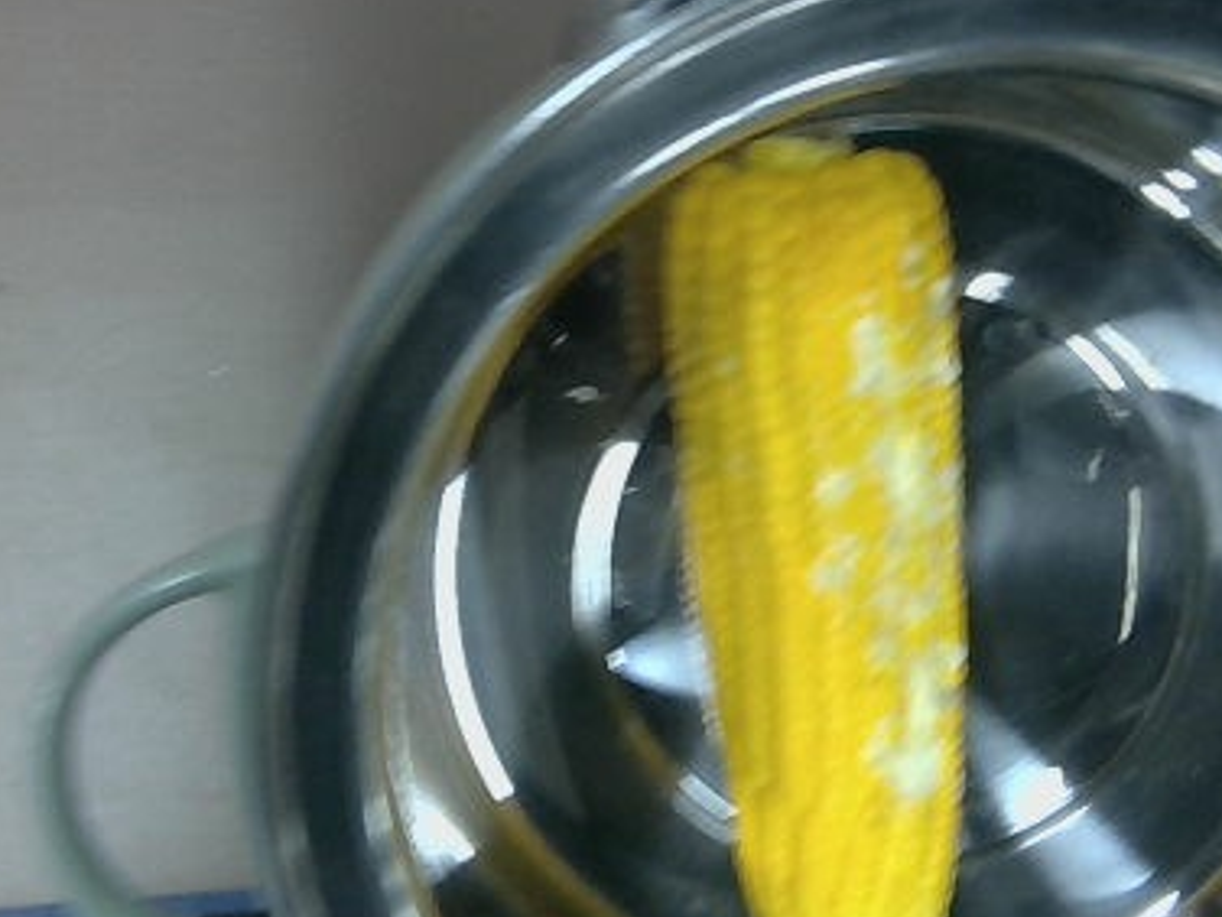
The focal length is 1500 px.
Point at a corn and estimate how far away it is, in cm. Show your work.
Position in the image: (810, 323)
Endpoints: (701, 613), (963, 596)
Apparent size = √((963 − 701)² + (613 − 596)²) = 263 px
True size ≈ 5.1 cm
Depth = focal length × true size / apparent size = 1500 × 5.1 / 263 = 29.1 cm
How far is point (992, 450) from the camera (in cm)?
33.5
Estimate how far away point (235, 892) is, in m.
0.387
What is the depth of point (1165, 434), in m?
0.334
